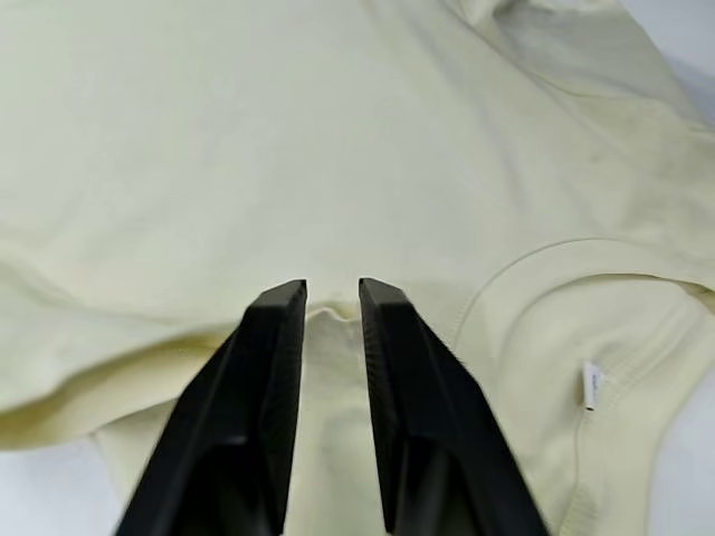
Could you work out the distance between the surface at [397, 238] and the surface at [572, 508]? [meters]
The real-world distance between the surface at [397, 238] and the surface at [572, 508] is approximately 0.136 meters.
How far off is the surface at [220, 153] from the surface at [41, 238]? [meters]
The actual distance between the surface at [41, 238] and the surface at [220, 153] is close to 0.091 meters.
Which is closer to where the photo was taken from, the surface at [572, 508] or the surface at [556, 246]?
Of the surface at [572, 508] and the surface at [556, 246], the one in front from the camera's view is the surface at [572, 508].
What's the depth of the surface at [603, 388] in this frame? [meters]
From the lens, the surface at [603, 388] is about 0.151 meters away.
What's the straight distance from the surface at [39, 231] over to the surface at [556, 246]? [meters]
The estimated distance from the surface at [556, 246] to the surface at [39, 231] is 0.254 meters.
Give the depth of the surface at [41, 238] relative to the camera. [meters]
The estimated depth of the surface at [41, 238] from the camera is 0.155 meters.
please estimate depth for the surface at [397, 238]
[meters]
In camera coordinates, the surface at [397, 238] has a depth of 0.169 meters.
